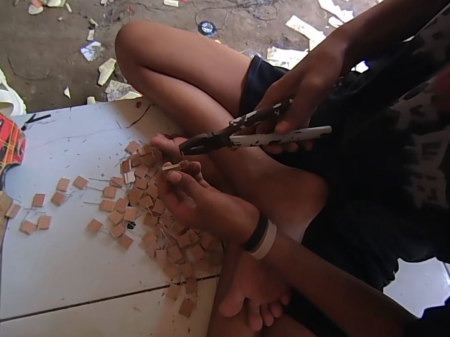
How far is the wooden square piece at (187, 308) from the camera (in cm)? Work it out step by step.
Opposite edges: (191, 299), (182, 316)
Actual size ≈ 3.1 cm
Size in the image = √((191 - 182)² + (316 - 299)²) = 19 px
Focal length ≈ 250 px
Distance from the camera = focal length × actual size / size in the image = 250 × 3.1 / 19 = 40.8 cm
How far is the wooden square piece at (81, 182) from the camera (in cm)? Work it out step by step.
Opposite edges: (74, 179), (86, 186)
Actual size ≈ 2.7 cm
Size in the image = √((86 - 74)² + (186 - 179)²) = 14 px
Distance from the camera = focal length × actual size / size in the image = 250 × 2.7 / 14 = 48.2 cm
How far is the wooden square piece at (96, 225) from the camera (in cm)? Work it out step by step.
Opposite edges: (98, 220), (90, 232)
Actual size ≈ 2.6 cm
Size in the image = √((98 - 90)² + (232 - 220)²) = 14 px
Distance from the camera = focal length × actual size / size in the image = 250 × 2.6 / 14 = 46.4 cm
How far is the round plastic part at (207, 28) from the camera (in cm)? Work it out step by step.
Opposite edges: (197, 29), (216, 29)
Actual size ≈ 5.6 cm
Size in the image = 216 - 197 = 19 px
Distance from the camera = focal length × actual size / size in the image = 250 × 5.6 / 19 = 73.7 cm
